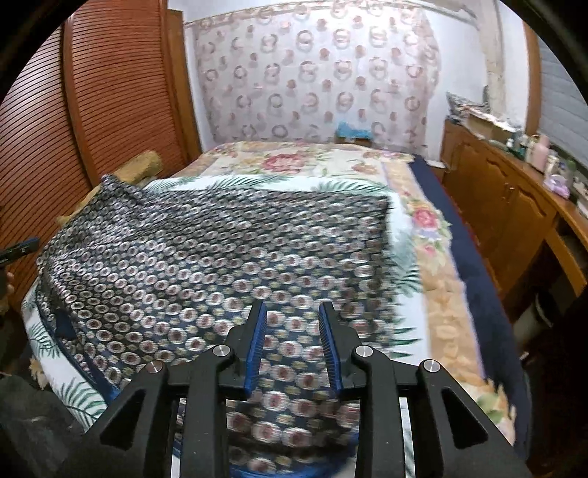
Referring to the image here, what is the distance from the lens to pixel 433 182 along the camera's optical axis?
1098 mm

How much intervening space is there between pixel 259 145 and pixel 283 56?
931mm

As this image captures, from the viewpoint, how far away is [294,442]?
11.0 cm

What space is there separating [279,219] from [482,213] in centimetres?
139.9

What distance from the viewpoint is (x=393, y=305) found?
0.203m

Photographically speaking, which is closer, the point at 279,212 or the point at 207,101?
the point at 279,212

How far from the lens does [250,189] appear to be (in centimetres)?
38.8

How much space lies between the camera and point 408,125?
1602 mm

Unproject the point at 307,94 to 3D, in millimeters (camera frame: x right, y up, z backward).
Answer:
(121, 1366, -1684)

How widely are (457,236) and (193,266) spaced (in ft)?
3.080

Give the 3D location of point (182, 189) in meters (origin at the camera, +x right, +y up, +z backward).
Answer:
(-0.229, 0.125, -0.423)

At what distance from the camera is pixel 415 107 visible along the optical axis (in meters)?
1.469

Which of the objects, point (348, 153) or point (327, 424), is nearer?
point (327, 424)

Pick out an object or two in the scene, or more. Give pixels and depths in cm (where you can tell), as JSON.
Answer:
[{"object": "floral bedspread", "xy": [294, 161], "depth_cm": 128.4}, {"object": "low wooden cabinet", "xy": [507, 206]}, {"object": "bed", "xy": [433, 294], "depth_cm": 57.0}]

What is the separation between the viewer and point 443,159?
1.635 meters

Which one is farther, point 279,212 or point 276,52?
point 276,52

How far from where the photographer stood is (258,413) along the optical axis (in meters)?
0.127

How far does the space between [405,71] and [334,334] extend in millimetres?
2105
